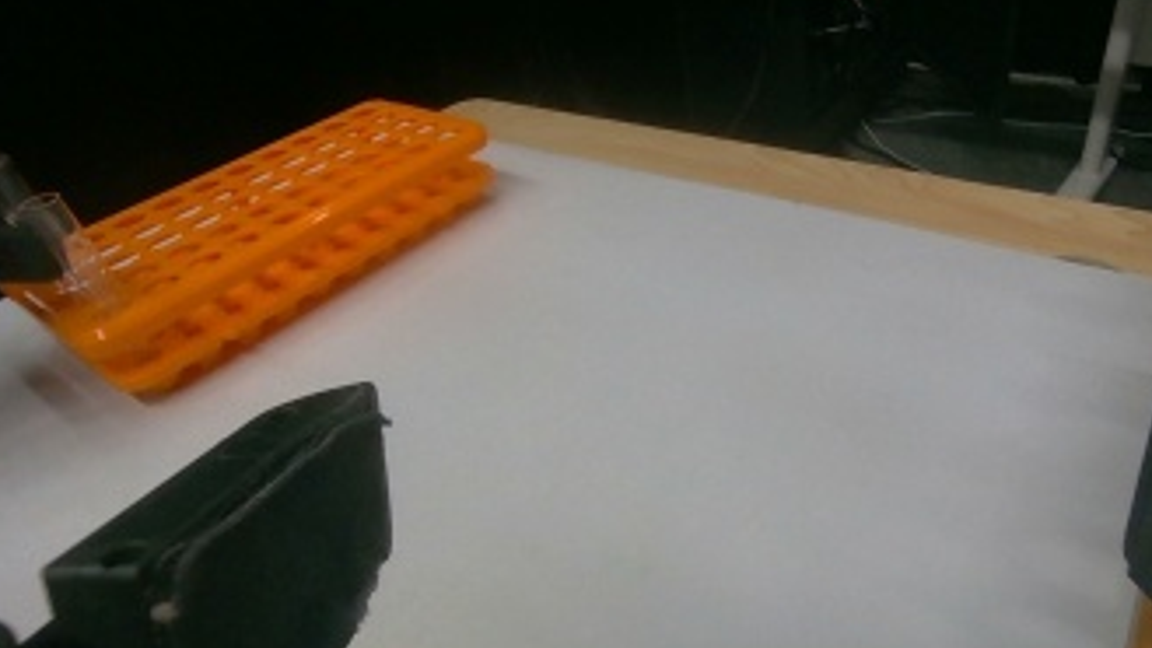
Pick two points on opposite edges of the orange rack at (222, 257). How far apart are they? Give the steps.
Real size ≈ 24.0 cm
Edge pixels: (69, 343), (461, 119)
Size in the image = √((461 − 69)² + (343 − 119)²) = 451 px
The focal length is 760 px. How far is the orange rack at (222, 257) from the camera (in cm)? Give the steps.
Depth = focal length × real size ÷ size in the image = 760 × 24.0 ÷ 451 = 40.4 cm
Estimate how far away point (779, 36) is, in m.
1.52
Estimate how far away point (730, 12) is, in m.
1.47
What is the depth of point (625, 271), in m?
0.41
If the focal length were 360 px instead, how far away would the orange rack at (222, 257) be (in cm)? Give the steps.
Depth = focal length × real size ÷ size in the image = 360 × 24.0 ÷ 451 = 19.2 cm
